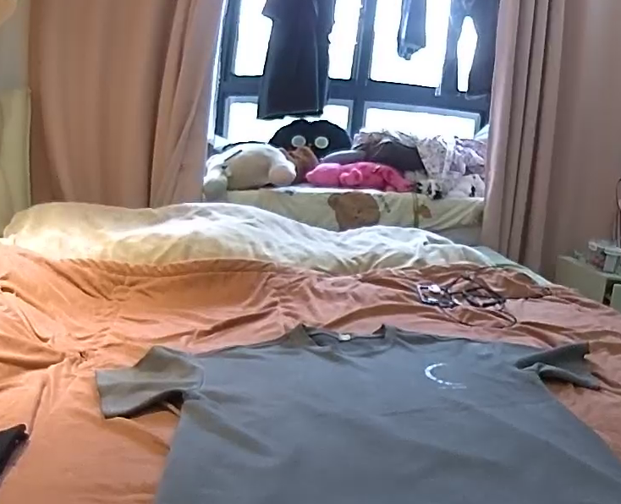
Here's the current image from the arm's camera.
Query: Which is the more faraway one, the grey t-shirt at x=384, y=459 or the spot at pixel x=430, y=122?
(a) the grey t-shirt at x=384, y=459 (b) the spot at pixel x=430, y=122
Result: b
Query: Camera-to-bed at x=38, y=467 range?
(a) 55 cm (b) 84 cm (c) 129 cm (d) 196 cm
Result: a
Query: If I'm looking through this camera, how far away is the spot at pixel x=192, y=71?
(a) 179 cm (b) 347 cm (c) 1306 cm (d) 673 cm
Result: a
Query: I want to know how far the spot at pixel x=594, y=116 is from the camera.
(a) 403 cm (b) 49 cm (c) 99 cm (d) 199 cm
Result: d
Query: What's the depth to the spot at pixel x=156, y=256?
(a) 130 cm (b) 188 cm (c) 392 cm (d) 271 cm
Result: a
Query: How far does the spot at pixel x=392, y=238 lie from the point of view of this shot?
(a) 82 cm (b) 343 cm (c) 167 cm (d) 40 cm
Result: c
